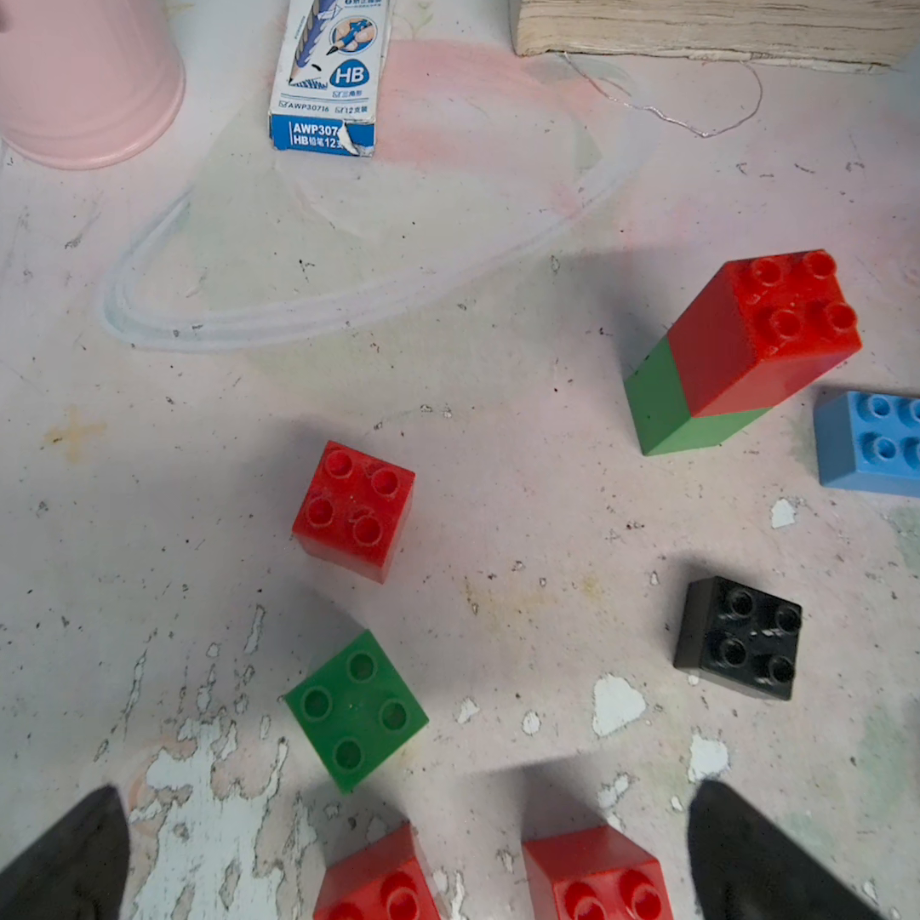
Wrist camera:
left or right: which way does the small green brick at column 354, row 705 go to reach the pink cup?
Left.
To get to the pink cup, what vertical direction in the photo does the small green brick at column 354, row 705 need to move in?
Up.
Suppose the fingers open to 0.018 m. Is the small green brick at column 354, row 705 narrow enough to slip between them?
No.
